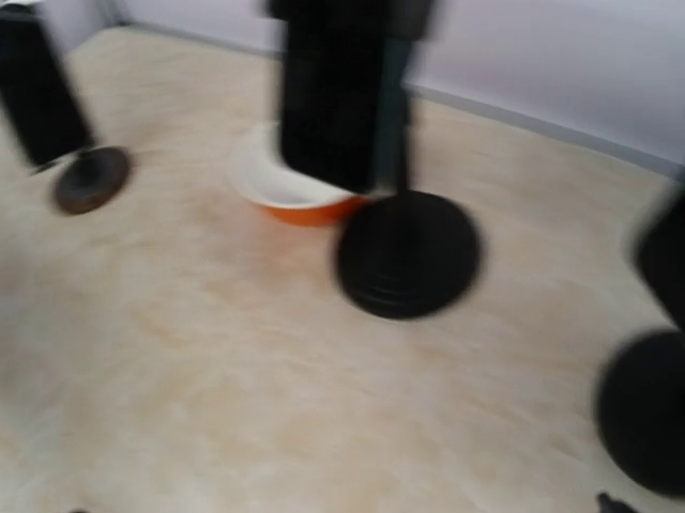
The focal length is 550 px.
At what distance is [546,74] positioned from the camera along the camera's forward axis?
464 mm

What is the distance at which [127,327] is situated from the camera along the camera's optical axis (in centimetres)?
40.7

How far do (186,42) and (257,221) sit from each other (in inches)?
14.66

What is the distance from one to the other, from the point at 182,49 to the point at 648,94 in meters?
0.55

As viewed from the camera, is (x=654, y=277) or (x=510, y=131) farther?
(x=510, y=131)

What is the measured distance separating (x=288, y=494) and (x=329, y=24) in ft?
0.86

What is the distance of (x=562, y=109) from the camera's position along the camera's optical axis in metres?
0.48

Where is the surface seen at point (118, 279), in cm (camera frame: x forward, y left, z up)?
(44.1, 18.4, -1.9)

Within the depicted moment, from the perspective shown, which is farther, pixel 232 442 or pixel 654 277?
pixel 232 442

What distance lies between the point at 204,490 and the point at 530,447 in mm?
201

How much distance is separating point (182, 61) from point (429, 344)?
0.50m

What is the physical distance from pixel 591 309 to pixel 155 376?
311 millimetres

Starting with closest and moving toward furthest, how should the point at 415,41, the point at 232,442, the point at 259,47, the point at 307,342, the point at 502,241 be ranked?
the point at 415,41 < the point at 232,442 < the point at 307,342 < the point at 502,241 < the point at 259,47

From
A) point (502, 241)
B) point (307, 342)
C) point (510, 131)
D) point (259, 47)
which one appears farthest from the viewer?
point (259, 47)

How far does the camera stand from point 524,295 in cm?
37.3

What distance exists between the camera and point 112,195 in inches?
19.89

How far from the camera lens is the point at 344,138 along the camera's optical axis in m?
0.26

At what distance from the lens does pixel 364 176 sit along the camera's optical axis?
0.868ft

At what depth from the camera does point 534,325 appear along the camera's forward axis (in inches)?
14.05

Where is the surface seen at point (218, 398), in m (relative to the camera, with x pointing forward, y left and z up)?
(0.359, 0.080, -0.096)

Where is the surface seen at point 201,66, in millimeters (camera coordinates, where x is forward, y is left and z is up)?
(638, 166, 233)

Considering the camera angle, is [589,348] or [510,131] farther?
[510,131]

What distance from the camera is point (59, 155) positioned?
0.46 m
